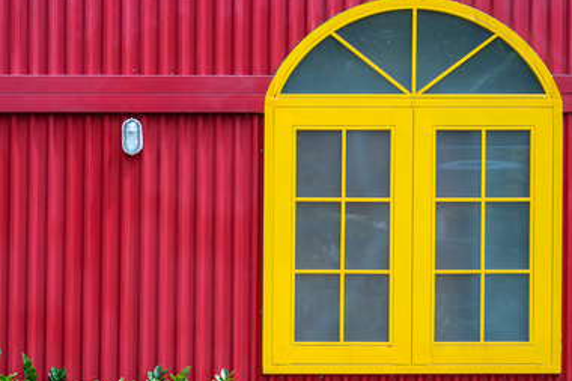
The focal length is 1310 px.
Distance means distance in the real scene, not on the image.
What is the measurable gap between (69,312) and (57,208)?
71 centimetres

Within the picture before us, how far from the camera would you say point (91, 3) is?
29.7ft

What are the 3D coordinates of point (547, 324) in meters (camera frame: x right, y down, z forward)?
(1.77, 0.91, 8.92)

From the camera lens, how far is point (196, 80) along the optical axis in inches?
353

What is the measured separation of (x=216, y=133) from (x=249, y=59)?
0.56 metres

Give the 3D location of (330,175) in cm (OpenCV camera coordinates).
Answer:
(30, -10, 900)

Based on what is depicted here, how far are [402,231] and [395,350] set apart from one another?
807mm

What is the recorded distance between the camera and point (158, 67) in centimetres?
904

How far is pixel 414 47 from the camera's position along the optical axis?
9106mm

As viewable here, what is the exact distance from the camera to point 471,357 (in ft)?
29.2

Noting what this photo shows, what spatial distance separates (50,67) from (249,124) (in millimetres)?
1412

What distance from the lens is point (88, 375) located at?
8.86m

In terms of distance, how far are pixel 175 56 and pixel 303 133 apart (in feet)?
3.36

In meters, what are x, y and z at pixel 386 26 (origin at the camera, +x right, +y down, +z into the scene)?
(0.69, -1.13, 9.11)

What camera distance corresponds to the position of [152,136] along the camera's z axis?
9.01 metres

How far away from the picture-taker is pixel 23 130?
8.99m

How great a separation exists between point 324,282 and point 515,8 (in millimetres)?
2308

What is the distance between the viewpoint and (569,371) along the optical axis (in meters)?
8.95
